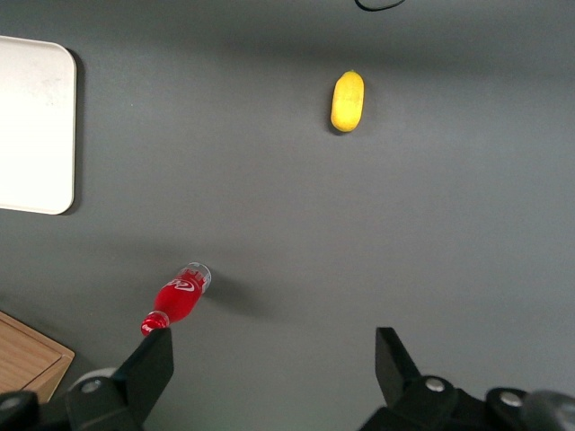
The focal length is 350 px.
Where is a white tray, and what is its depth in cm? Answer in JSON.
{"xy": [31, 125], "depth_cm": 55.4}
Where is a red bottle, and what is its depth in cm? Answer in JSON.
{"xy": [177, 299], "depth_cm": 46.8}
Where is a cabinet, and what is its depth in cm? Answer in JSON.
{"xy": [26, 360], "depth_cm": 55.3}
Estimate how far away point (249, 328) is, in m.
0.614
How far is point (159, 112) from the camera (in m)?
0.553
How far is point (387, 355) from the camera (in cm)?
11.8
